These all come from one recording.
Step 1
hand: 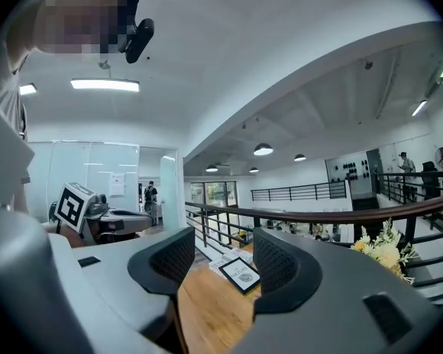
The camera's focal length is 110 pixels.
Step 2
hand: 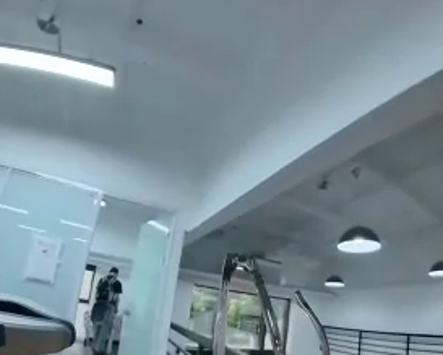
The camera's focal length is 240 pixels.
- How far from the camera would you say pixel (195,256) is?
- ~19.4 feet
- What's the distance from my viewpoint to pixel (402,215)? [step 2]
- ~15.4 feet
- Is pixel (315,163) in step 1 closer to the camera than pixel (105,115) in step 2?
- no
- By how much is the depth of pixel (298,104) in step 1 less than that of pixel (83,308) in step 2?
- 4.8 feet
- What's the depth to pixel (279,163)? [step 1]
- ~23.2 feet
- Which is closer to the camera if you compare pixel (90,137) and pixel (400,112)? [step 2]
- pixel (400,112)
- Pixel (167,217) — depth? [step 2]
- ~10.5 feet
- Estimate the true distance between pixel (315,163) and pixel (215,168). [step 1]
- ~18.6 feet
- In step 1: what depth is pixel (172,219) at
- ~9.3 feet
